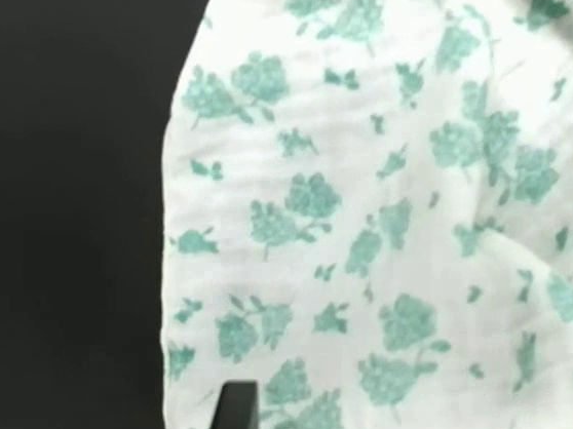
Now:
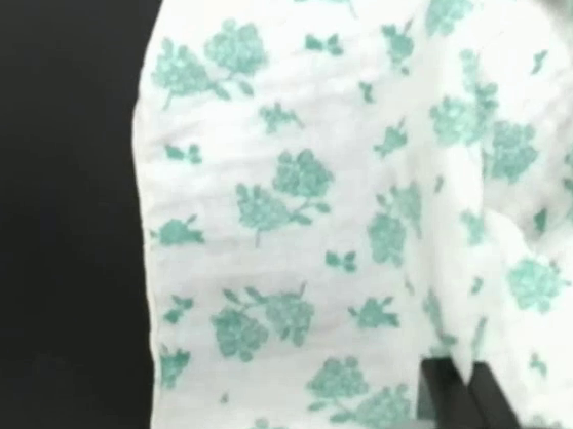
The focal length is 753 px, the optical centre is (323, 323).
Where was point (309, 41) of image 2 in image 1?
[328, 75]
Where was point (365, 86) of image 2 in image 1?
[376, 118]
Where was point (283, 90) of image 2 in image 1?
[301, 118]
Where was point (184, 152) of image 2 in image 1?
[207, 168]
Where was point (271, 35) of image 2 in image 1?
[293, 68]
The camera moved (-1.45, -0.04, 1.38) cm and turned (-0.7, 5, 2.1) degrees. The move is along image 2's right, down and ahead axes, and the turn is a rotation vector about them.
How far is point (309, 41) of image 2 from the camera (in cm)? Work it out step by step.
Same point in image 1: (328, 75)
Lens distortion: small
Corrected for the turn = (328, 75) rotated by (0.7, -5, -2.1) degrees = (253, 65)
Parallax in x = 253 - 309 = -56 px
Pixels from centre = 253 - 323 = -70 px
Depth = (focal length × move right - pixels from centre × move ahead) / parallax = (753 × (-1.45) - (-70) × 1.38) / (-56) = (-1091.85 - (-96.6)) / (-56) = -995.25 / (-56) = 17.8 cm
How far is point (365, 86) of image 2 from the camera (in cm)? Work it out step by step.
Same point in image 1: (376, 118)
Lens distortion: small
Corrected for the turn = (376, 118) rotated by (0.7, -5, -2.1) degrees = (303, 108)
Parallax in x = 303 - 365 = -62 px
Pixels from centre = 303 - 323 = -20 px
Depth = (focal length × move right - pixels from centre × move ahead) / parallax = (753 × (-1.45) - (-20) × 1.38) / (-62) = (-1091.85 - (-27.6)) / (-62) = -1064.25 / (-62) = 17.2 cm
